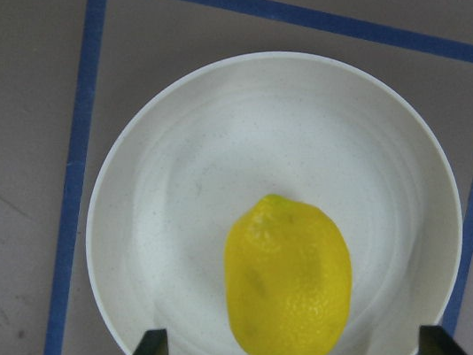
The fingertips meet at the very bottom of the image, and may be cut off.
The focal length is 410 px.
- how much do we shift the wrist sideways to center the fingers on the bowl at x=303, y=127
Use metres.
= 0.011 right
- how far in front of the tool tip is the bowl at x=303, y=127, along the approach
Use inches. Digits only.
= 3.1
